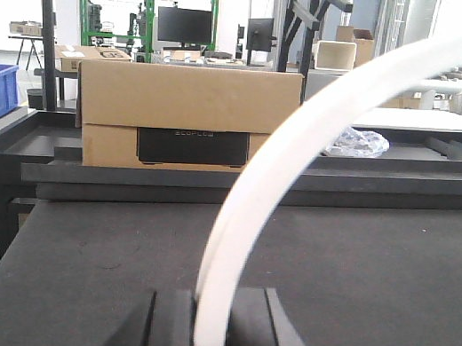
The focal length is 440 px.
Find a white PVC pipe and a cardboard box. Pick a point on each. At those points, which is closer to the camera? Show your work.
White PVC pipe: at (316, 123), depth ≈ 9.0 cm
Cardboard box: at (151, 115), depth ≈ 89.1 cm
Depths: 9.0 < 89.1
Answer: white PVC pipe
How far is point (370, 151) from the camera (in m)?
1.45
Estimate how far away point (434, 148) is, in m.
1.71
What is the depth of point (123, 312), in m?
0.59
